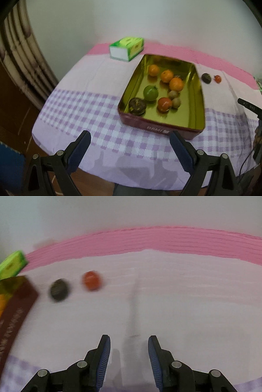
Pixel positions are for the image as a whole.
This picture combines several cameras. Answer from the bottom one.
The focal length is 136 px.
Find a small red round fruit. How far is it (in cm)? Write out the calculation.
Location: (92, 280)
Endpoints: (90, 271), (93, 291)
Apparent size = √((93 − 90)² + (291 − 271)²) = 20 px
True size ≈ 3.2 cm
Depth = focal length × true size / apparent size = 136 × 3.2 / 20 = 21.8 cm
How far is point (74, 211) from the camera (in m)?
0.327
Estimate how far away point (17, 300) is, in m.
0.178
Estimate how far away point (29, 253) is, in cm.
44.4
